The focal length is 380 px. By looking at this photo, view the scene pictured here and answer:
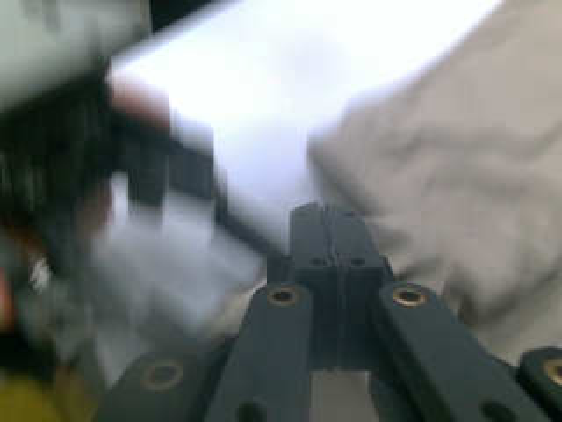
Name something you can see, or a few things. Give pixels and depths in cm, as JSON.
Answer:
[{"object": "trousers", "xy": [511, 159], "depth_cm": 21.8}]

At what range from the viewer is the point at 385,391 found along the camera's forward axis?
66mm

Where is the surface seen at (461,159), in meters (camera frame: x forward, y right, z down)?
(0.225, 0.107, -0.031)

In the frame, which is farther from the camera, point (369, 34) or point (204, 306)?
point (369, 34)

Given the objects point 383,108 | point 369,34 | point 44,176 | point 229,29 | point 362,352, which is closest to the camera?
point 362,352

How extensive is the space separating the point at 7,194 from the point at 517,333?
0.692 feet

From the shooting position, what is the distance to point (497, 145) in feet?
0.746

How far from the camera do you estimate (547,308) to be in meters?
0.164

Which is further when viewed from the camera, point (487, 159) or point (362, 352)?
point (487, 159)

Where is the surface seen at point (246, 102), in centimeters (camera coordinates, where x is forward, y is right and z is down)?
(33.0, -3.0, -9.3)

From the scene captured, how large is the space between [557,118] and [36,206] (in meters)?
0.282

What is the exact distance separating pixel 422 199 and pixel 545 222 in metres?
0.060

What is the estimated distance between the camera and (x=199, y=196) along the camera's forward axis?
7.23 inches

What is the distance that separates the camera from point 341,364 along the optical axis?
7.9cm

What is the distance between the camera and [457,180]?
0.708 ft

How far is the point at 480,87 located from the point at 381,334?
25.8 centimetres

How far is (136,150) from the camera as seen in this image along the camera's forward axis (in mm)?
175

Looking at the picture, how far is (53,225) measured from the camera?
5.81 inches
